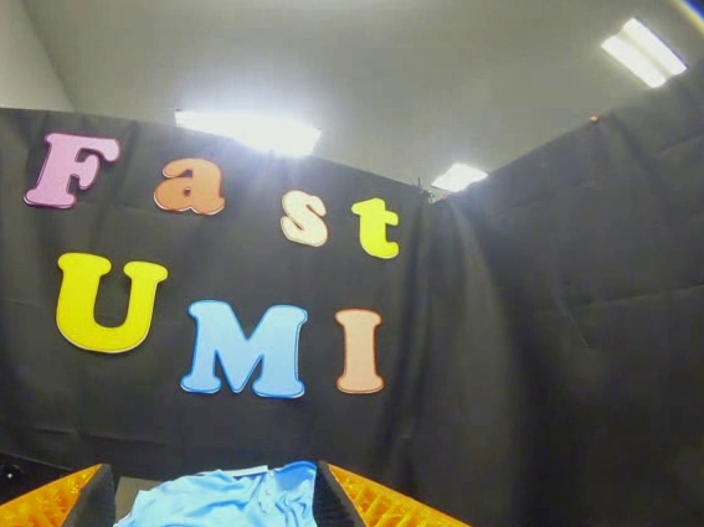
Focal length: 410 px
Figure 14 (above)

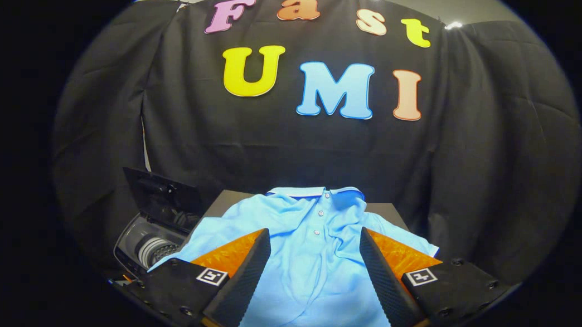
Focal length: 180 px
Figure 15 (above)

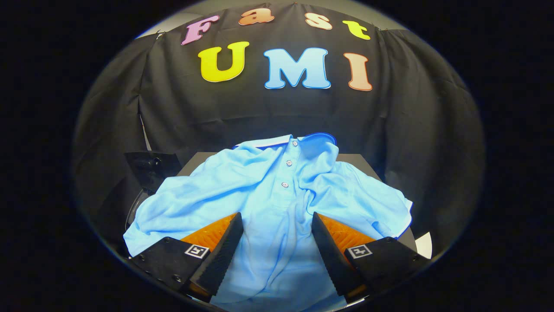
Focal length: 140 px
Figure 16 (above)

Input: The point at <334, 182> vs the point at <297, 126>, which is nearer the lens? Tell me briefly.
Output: The point at <334, 182>, by the look of it.
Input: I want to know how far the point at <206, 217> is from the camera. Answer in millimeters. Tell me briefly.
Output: Close to 132 millimetres.
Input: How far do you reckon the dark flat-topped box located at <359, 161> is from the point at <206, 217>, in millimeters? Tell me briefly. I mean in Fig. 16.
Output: 287 millimetres or so.
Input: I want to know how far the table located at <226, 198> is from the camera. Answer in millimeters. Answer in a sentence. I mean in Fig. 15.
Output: I'd estimate 358 millimetres.
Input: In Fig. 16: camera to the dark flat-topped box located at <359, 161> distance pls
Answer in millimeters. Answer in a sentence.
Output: It's about 261 millimetres away.
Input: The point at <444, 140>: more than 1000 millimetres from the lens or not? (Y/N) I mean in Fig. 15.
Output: N
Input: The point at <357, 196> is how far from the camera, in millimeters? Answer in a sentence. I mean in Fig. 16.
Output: The point at <357, 196> sits about 151 millimetres away.
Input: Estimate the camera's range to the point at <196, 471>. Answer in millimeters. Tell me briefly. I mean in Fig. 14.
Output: 890 millimetres from the camera.
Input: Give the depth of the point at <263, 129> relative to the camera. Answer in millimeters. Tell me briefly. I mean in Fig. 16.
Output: Roughly 790 millimetres from the viewpoint.
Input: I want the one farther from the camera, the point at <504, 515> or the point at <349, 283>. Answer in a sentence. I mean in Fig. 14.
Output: I'd go with the point at <349, 283>.
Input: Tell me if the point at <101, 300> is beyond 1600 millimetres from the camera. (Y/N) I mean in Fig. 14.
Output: N
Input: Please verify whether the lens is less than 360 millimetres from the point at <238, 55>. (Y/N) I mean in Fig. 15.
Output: N
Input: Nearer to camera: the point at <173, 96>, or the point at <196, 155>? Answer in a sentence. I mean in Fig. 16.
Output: I'd say the point at <196, 155>.
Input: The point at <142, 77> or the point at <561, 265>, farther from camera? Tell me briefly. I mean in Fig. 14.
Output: Farther: the point at <142, 77>
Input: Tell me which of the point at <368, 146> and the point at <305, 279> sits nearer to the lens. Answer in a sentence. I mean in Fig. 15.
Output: The point at <305, 279> is the nearer one.
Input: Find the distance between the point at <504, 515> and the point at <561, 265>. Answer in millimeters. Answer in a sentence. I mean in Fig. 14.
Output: I'd say 765 millimetres.
